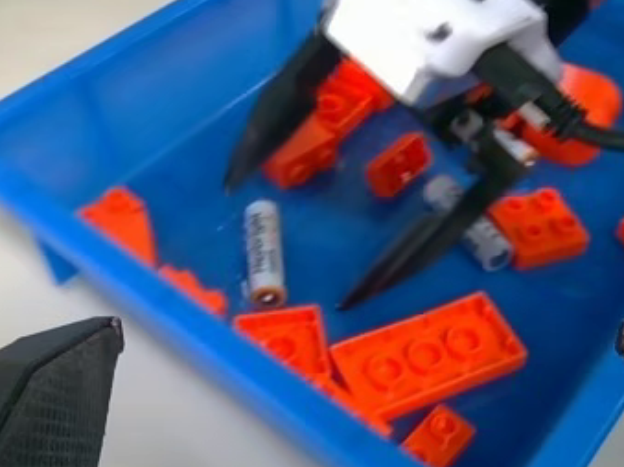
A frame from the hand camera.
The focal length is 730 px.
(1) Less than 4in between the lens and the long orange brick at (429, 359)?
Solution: No
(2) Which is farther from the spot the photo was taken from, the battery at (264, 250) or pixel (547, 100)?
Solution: The battery at (264, 250)
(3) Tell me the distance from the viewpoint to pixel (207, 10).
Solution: 12.0in
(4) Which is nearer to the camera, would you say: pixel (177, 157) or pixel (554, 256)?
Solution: Pixel (554, 256)
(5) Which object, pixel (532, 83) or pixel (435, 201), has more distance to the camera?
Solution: Pixel (435, 201)
